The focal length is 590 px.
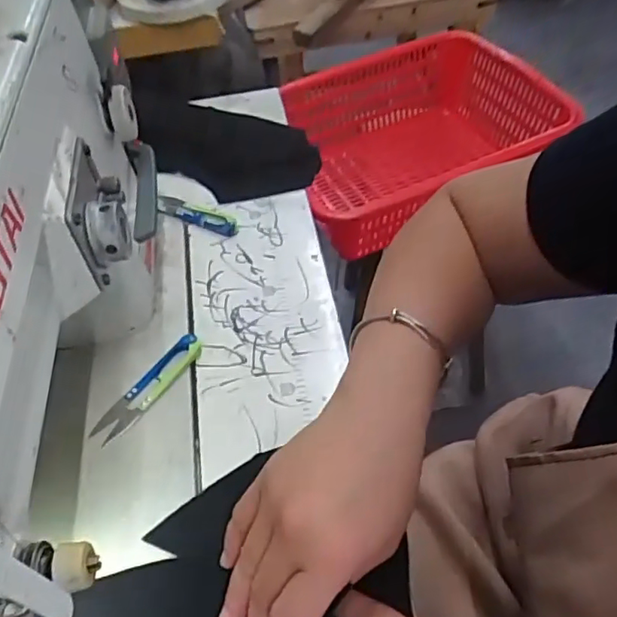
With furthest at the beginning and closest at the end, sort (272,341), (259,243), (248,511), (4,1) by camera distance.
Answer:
(259,243)
(272,341)
(4,1)
(248,511)

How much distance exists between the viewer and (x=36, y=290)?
314 millimetres

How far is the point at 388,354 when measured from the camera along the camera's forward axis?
33.8cm

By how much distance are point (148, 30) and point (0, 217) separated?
19.53 inches

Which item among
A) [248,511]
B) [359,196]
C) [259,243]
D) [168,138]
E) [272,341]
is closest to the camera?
[248,511]

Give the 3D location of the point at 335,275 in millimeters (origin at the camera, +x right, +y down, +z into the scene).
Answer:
(62, -75, 1368)

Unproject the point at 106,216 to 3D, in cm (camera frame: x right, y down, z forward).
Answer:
(-11.5, -5.3, 33.8)

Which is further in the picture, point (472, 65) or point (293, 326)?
point (472, 65)

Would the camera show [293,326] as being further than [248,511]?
Yes

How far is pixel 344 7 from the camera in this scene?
1.19 metres

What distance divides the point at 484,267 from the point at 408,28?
1039mm

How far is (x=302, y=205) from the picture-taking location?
0.56m

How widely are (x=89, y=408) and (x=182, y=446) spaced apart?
93mm

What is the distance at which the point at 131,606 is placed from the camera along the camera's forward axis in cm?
34.2

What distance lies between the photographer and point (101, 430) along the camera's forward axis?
1.385ft

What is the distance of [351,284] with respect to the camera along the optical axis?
1454mm

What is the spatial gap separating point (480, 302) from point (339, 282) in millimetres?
996

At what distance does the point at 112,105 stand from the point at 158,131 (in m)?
0.17

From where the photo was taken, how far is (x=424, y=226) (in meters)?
0.42

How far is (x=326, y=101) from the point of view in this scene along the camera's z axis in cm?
97.7

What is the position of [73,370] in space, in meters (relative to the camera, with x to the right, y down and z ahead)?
(-0.182, 0.048, 0.460)

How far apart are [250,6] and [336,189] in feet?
1.96
